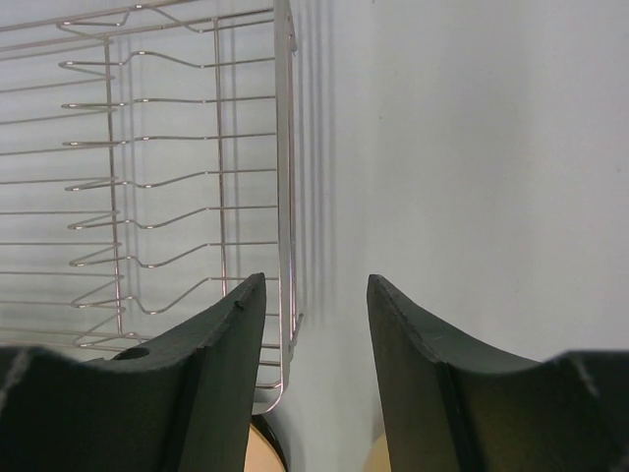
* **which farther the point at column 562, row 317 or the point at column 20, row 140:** the point at column 20, row 140
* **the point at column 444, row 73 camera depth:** 303 mm
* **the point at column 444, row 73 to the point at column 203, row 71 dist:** 209 mm
